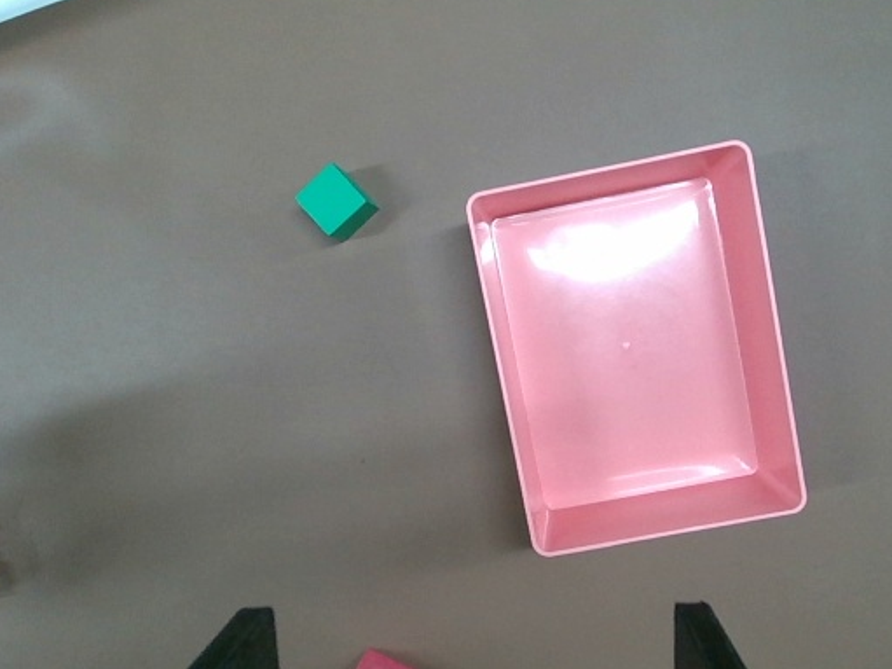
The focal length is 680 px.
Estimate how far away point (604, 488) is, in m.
0.686
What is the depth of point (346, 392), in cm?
68.7
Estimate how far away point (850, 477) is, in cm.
67.4
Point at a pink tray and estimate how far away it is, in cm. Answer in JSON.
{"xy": [627, 285], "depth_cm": 66.3}
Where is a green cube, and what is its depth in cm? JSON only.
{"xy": [332, 200], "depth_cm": 61.9}
